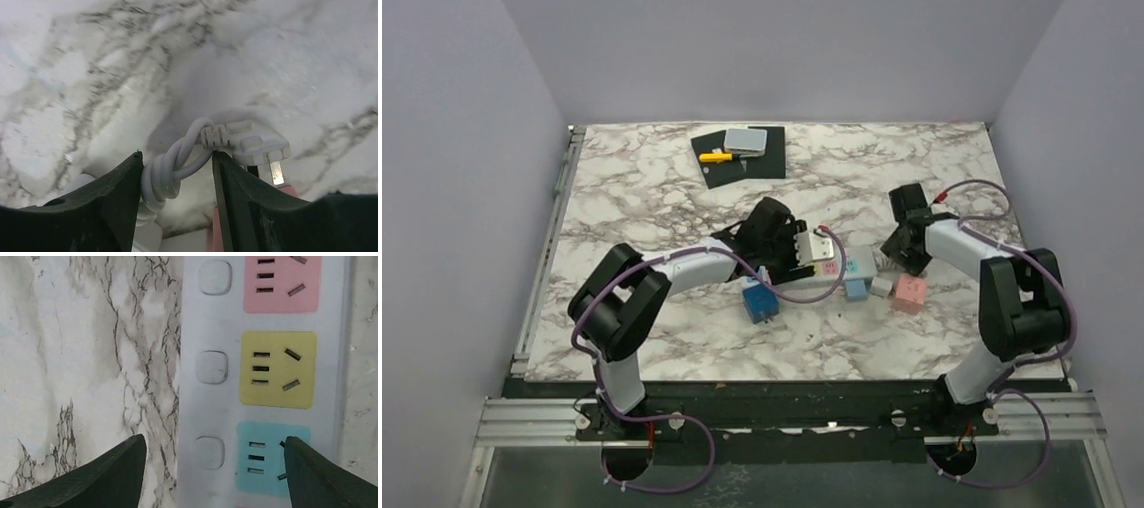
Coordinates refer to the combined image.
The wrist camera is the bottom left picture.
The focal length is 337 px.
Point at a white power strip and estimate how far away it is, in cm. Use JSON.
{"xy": [264, 407], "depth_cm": 15.8}
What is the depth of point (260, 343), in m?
0.155
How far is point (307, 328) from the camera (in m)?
0.149
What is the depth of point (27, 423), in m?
0.242
